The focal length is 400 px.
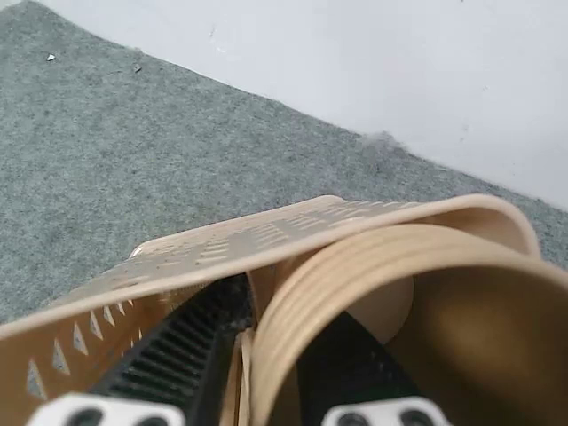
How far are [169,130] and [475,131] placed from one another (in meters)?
0.248

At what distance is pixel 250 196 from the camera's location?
1.042ft

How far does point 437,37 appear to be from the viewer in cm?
26.5

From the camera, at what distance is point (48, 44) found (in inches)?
16.85

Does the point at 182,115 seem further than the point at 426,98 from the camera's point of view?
Yes

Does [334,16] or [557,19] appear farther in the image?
[334,16]

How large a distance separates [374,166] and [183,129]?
169mm

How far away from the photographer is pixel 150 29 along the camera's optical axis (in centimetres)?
38.0

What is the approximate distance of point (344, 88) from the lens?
1.059 feet

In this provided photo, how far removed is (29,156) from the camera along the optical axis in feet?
1.174

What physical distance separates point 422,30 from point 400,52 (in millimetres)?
21

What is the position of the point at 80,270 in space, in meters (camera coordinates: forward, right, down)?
(0.298, -0.147, 0.045)

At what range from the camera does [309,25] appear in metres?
0.302

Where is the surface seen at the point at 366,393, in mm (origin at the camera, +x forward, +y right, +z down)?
(81, 17, 37)

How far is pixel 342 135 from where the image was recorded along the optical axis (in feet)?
1.115

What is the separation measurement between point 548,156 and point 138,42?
36.9 centimetres

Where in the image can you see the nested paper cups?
(373, 254)

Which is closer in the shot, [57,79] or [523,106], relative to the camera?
[523,106]
